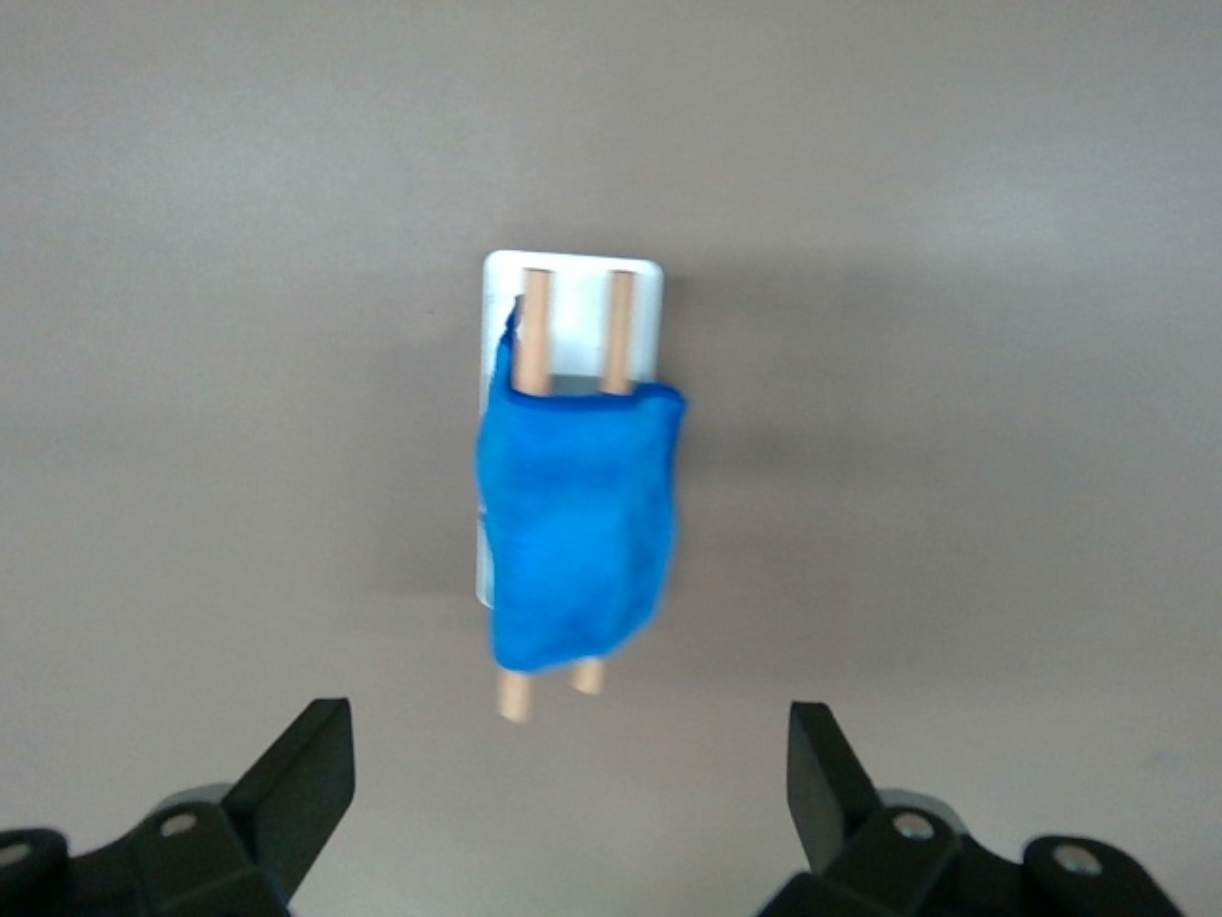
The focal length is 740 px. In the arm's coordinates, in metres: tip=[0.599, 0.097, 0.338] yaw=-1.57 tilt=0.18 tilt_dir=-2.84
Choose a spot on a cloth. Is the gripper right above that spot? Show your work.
Cloth: pixel (575, 469)
Going straight down, the gripper lands at: (573, 481)
Offset right in the picture ~ 0.002 m
Offset up in the picture ~ 0.006 m
Picture right, in the arm's axes = (cos(yaw), sin(yaw)) = (cos(-1.57), sin(-1.57)) = (0.001, -1.000)
Picture up, in the arm's axes = (-sin(yaw), cos(yaw)) = (1.000, 0.001)
Move = offset right * picture right + offset up * picture up = 0.002 * (0.001, -1.000) + 0.006 * (1.000, 0.001) = (0.006, -0.002) m
New position = tip + move = (0.599, 0.097) + (0.006, -0.002) = (0.605, 0.095) m
Distance to move = sqrt(0.006**2 + (-0.002)**2) = 0.006 m
Lined up (within 0.02 m)? 0.006 < 0.02, so yes
